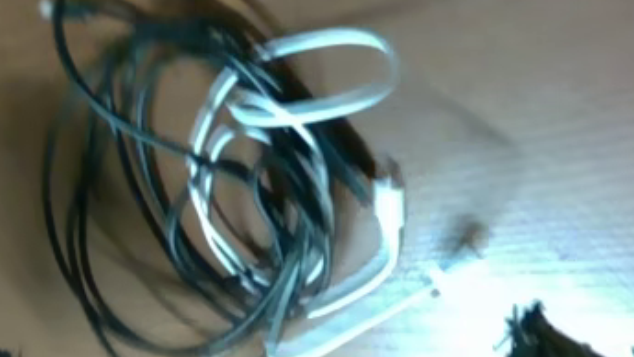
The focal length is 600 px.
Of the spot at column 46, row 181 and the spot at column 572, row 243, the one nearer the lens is the spot at column 572, row 243.
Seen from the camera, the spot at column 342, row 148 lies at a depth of 26.7 cm.
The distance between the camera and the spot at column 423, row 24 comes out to 24.2 cm.
